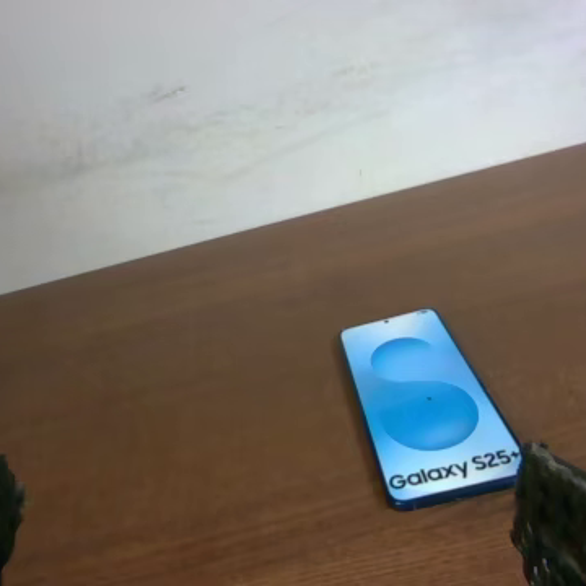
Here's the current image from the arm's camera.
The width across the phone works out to 0.075 meters.
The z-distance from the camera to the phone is 0.292 meters.
